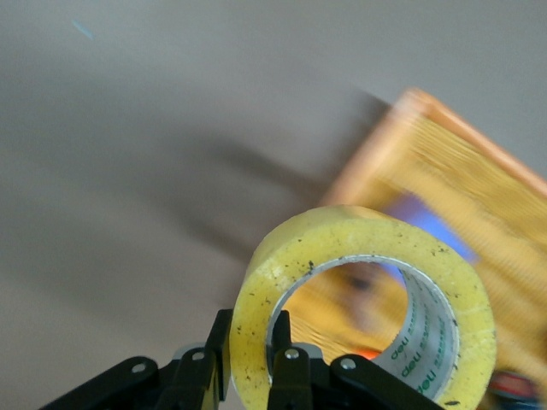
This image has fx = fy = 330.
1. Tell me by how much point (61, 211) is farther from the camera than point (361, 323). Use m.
Estimated 0.057 m.
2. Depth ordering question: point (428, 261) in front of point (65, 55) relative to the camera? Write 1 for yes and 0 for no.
1
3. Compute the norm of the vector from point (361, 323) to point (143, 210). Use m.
roughly 0.255 m
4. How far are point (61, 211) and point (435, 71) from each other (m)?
Roughly 0.419 m in a straight line.
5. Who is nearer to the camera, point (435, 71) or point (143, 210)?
Point (435, 71), it seems.
